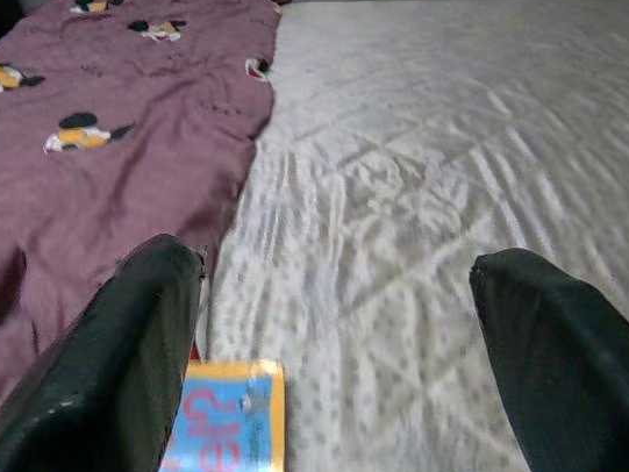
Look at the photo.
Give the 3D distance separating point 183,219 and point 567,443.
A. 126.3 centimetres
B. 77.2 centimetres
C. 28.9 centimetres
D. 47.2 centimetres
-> D
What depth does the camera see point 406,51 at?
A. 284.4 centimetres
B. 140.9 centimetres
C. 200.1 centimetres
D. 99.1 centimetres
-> D
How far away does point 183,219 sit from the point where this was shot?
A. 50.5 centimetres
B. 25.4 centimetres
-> A
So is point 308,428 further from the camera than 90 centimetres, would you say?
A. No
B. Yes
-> A
